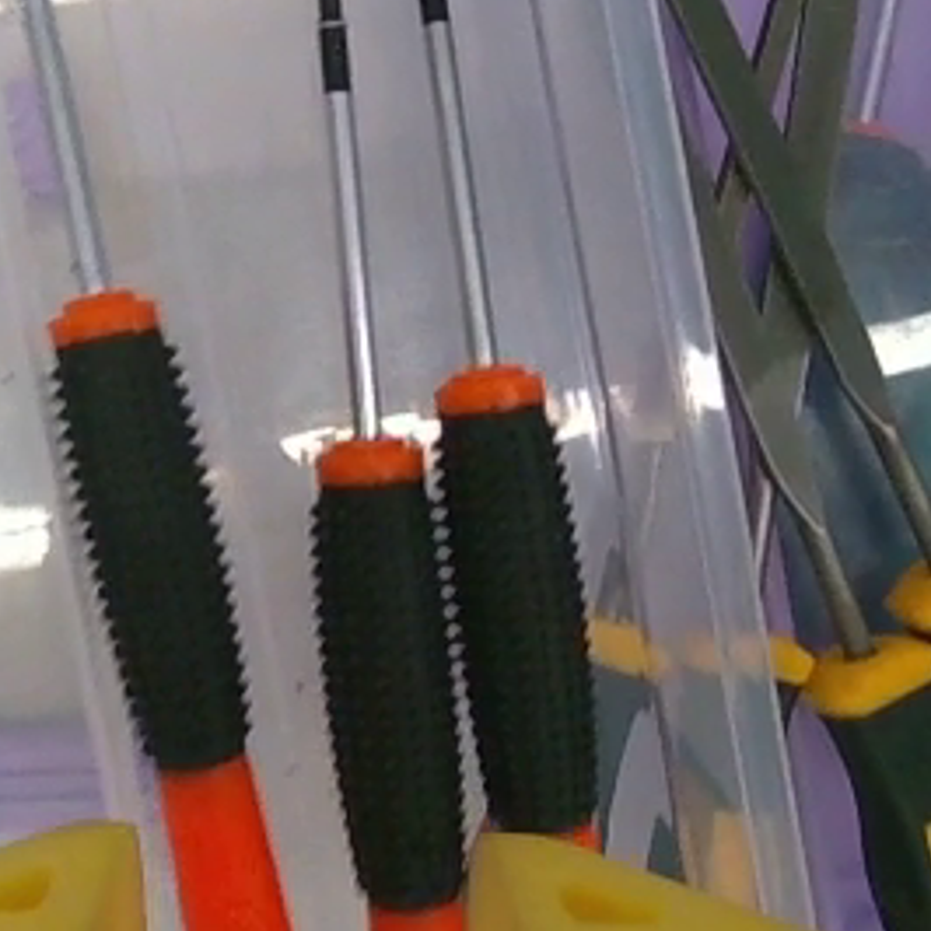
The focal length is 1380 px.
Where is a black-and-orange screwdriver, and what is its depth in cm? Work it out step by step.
Location: (124, 404)
Opposite edges: (82, 525), (213, 498)
Apparent span = √((213 − 82)² + (525 − 498)²) = 134 px
Physical span ≈ 1.3 cm
Distance = focal length × physical span / apparent span = 1380 × 1.3 / 134 = 13.4 cm
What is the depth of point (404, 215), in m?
0.26
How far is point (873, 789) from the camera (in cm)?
17.7
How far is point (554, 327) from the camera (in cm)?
25.8
